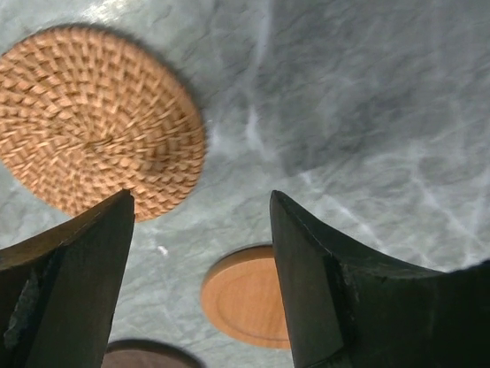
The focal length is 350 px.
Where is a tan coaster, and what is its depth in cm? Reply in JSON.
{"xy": [88, 119], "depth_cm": 14.7}
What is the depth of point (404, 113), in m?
0.136
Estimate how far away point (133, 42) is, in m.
0.131
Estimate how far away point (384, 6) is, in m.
0.116
